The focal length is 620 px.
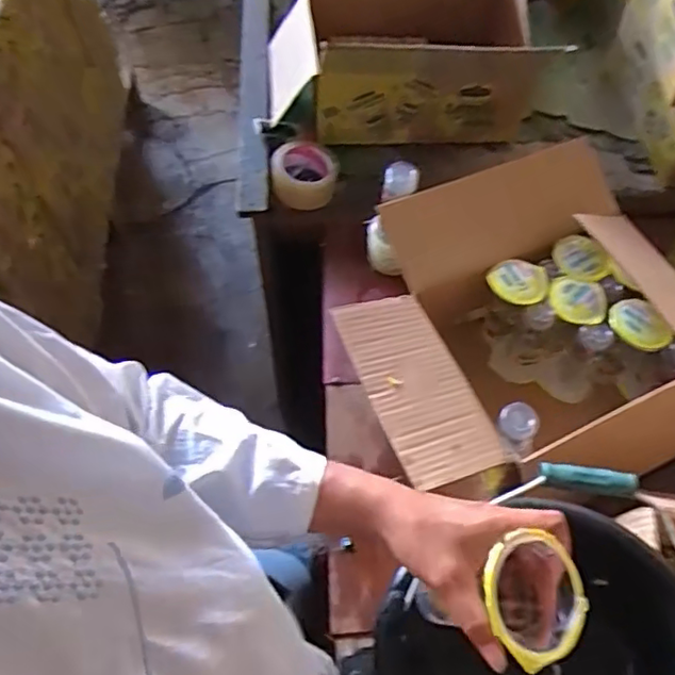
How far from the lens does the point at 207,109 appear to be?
6.745ft

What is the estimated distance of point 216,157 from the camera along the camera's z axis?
1.904 metres

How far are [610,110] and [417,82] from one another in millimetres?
431

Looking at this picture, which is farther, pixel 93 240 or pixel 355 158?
pixel 93 240

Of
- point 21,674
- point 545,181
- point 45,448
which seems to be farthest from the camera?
point 545,181

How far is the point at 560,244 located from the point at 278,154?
1.434ft

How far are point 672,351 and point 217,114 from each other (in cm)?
165.5

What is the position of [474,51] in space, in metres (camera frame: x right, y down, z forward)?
(0.188, -0.393, 0.826)

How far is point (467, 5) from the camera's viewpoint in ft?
3.887

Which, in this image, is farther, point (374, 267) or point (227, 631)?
point (374, 267)

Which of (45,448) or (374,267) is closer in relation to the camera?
(45,448)

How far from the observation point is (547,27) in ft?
4.115

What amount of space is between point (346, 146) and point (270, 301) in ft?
0.925

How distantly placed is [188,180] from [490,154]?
45.23 inches

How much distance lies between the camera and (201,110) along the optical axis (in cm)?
206.5

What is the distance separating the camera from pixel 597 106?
1106 mm

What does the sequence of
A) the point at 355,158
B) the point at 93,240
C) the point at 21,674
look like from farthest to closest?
the point at 93,240 > the point at 355,158 > the point at 21,674

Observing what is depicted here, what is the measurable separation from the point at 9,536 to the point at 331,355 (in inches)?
24.12

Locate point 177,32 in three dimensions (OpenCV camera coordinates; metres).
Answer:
(-0.597, -1.147, 2.335)

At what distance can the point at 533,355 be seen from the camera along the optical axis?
81.2 centimetres

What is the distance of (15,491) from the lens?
0.248 metres

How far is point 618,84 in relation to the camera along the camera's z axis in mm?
1072

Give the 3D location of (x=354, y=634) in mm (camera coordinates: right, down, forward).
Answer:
(20, 325, 697)
